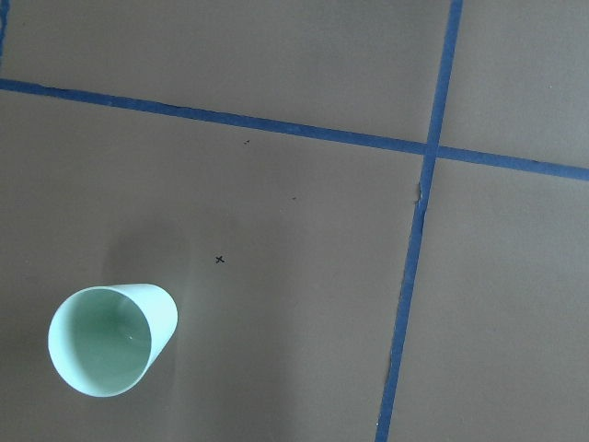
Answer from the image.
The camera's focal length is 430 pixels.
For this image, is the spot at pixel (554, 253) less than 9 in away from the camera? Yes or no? no
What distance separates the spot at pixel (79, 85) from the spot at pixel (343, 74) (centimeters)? roughly 23.7 cm
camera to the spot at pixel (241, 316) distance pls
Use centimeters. roughly 37.6 cm
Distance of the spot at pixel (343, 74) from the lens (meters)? roughly 0.371 m
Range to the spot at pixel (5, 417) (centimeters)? roughly 38.6 cm
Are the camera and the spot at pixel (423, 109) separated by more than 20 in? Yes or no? no
